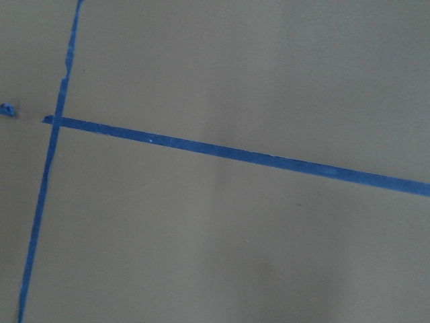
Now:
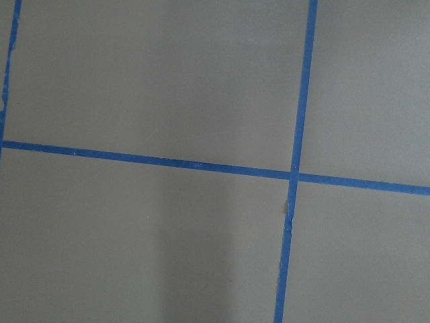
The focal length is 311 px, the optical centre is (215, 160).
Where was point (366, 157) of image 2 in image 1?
out of view
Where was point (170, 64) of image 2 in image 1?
[297, 19]
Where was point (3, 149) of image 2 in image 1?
[61, 128]
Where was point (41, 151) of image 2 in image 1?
[107, 134]
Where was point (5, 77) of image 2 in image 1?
[71, 35]
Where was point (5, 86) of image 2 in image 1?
[70, 47]
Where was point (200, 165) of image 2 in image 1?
[334, 171]
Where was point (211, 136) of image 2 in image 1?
[355, 128]
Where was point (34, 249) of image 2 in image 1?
[88, 264]
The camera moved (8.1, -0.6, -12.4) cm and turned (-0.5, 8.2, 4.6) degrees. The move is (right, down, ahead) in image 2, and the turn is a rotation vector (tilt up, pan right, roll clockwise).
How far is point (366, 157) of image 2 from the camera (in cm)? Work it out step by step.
Match in image 1: out of view, so can't triangulate
Depth ≈ 37.5 cm
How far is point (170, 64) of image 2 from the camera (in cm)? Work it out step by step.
Match in image 1: (297, 19)
Lens distortion: small
Corrected for the turn = (297, 19) rotated by (0.5, -8.2, -4.6) degrees = (240, 15)
Parallax in x = 240 − 170 = 70 px
Pixels from centre = 240 − 215 = 25 px
Depth = (focal length × move right − pixels from centre × move ahead) / parallax = (311 × 8.1 − 25 × (-12.4)) / 70 = (2519.1 − (-310)) / 70 = 2829.1 / 70 = 40.4 cm
